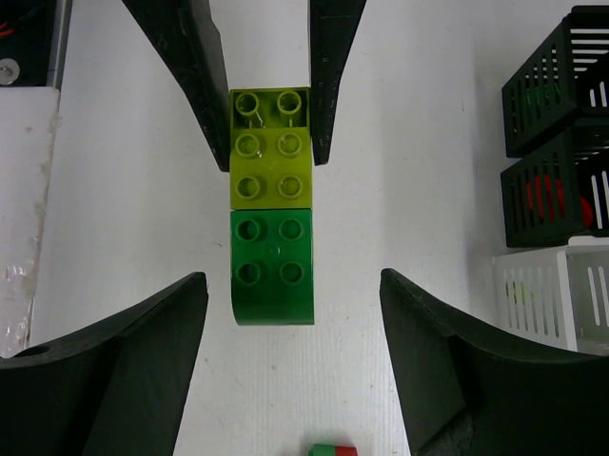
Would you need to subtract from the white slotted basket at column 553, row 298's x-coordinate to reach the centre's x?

yes

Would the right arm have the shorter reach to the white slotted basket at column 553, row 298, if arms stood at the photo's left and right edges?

yes

